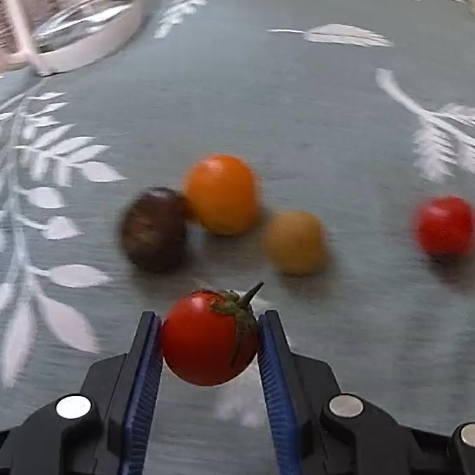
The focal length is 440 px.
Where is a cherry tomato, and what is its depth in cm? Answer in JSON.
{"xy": [207, 341], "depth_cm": 10.8}
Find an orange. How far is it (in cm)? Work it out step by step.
Pixel: (223, 194)
Edge pixels: (210, 155), (237, 237)
Apparent size = √((237 − 210)² + (237 − 155)²) = 86 px
Actual size ≈ 4.2 cm
Depth = focal length × actual size ÷ apparent size = 440 × 4.2 ÷ 86 = 21.5 cm
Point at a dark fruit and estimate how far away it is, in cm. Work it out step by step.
Pixel: (154, 230)
Edge pixels: (151, 274), (156, 186)
Apparent size = √((156 − 151)² + (274 − 186)²) = 88 px
Actual size ≈ 4.2 cm
Depth = focal length × actual size ÷ apparent size = 440 × 4.2 ÷ 88 = 21.0 cm
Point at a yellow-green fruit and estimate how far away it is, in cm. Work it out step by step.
Pixel: (295, 242)
Edge pixels: (291, 209), (299, 277)
Apparent size = √((299 − 291)² + (277 − 209)²) = 68 px
Actual size ≈ 2.9 cm
Depth = focal length × actual size ÷ apparent size = 440 × 2.9 ÷ 68 = 18.8 cm
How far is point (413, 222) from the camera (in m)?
0.189
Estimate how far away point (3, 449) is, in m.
0.065
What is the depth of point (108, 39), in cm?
44.9
